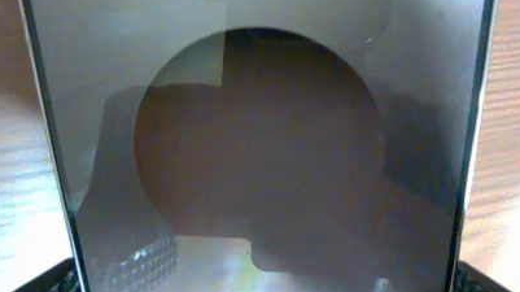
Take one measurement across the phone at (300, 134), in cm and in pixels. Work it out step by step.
True size ≈ 7.8 cm
Opposite edges: (48, 134), (475, 134)
Size in the image = 475 − 48 = 427 px
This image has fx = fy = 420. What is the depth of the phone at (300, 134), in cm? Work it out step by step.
Distance from the camera = focal length × true size ÷ size in the image = 420 × 7.8 ÷ 427 = 7.7 cm
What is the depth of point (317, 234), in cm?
8.4
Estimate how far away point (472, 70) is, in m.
0.073
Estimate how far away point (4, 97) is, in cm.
11.8
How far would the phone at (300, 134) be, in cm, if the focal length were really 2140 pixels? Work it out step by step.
Distance from the camera = focal length × true size ÷ size in the image = 2140 × 7.8 ÷ 427 = 39.1 cm
